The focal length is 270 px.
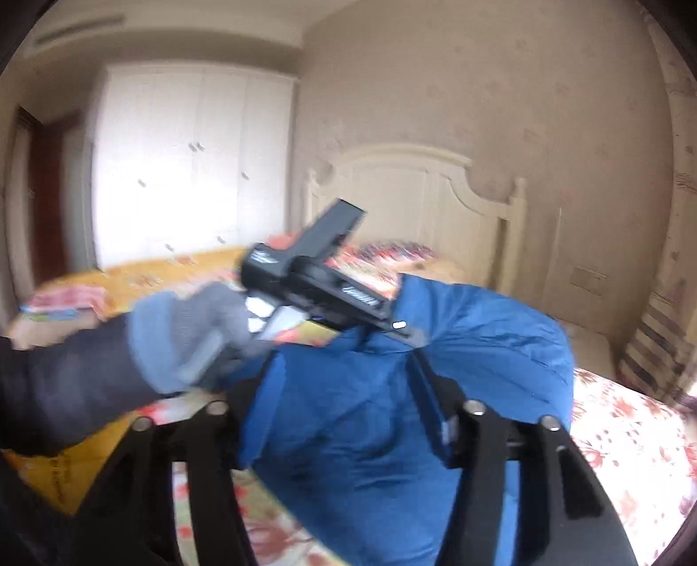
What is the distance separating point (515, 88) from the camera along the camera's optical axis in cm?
83.3

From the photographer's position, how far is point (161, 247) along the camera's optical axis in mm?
1794

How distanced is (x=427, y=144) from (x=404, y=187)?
27.6 centimetres

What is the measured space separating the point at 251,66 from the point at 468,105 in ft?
6.493

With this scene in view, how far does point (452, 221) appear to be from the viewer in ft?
4.060

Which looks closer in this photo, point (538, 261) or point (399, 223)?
point (538, 261)

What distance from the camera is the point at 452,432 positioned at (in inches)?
2.84

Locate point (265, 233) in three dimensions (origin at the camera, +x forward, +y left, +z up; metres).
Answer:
(2.360, 0.748, 0.445)

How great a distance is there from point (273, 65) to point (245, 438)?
2.928m

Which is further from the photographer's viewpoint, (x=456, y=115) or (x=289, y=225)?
(x=289, y=225)

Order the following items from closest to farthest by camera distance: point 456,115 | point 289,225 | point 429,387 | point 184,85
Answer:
point 429,387
point 456,115
point 184,85
point 289,225

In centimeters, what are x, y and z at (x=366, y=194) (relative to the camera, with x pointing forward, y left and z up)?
(165.1, -11.2, 55.4)

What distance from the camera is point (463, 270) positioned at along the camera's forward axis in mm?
1225

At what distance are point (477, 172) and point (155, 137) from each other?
7.212 ft

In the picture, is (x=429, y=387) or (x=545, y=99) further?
(x=545, y=99)

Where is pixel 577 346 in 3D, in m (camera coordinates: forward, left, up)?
(0.677, -0.793, -0.215)

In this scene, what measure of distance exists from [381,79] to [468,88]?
653 mm

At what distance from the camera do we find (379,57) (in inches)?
54.00

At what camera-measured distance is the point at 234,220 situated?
7.037 ft

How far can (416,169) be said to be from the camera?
1.335m

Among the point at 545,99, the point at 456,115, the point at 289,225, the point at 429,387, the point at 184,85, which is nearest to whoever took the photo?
the point at 429,387

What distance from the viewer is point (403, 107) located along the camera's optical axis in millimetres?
1347

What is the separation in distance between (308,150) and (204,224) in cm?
105.7
